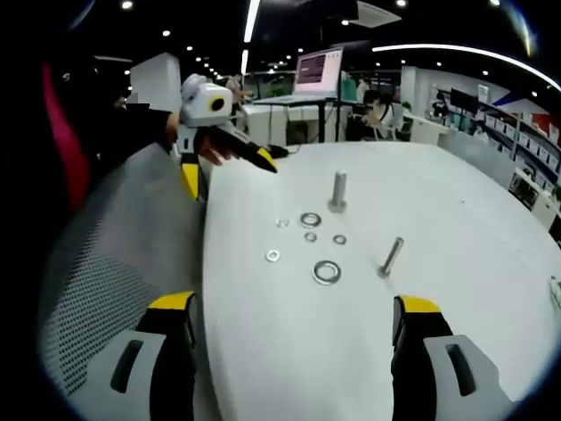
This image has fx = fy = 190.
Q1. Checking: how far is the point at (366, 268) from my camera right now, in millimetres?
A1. That's 213mm.

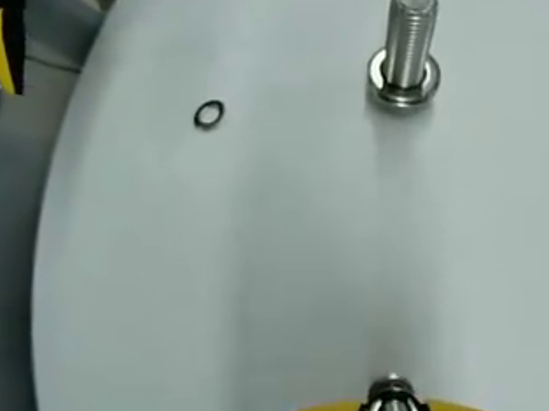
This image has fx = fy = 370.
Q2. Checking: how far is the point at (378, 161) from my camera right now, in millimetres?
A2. That's 169mm.

